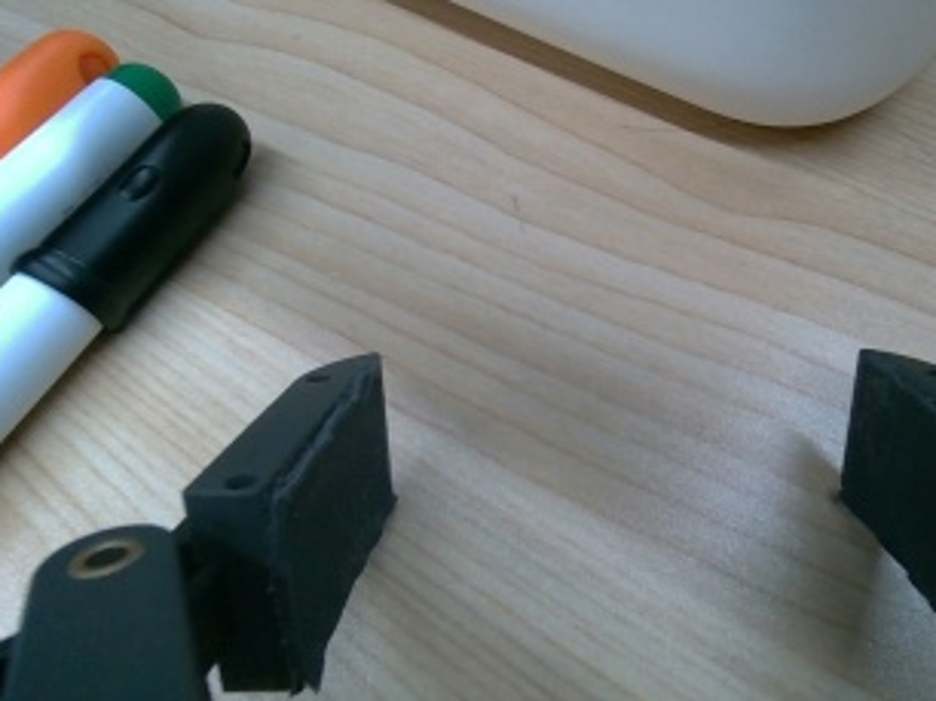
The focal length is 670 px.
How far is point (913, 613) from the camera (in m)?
0.095
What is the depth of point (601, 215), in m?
0.131
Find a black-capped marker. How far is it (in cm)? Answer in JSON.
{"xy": [84, 280], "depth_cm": 10.9}
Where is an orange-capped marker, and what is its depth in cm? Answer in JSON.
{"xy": [26, 93], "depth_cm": 12.6}
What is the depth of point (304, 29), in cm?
16.0
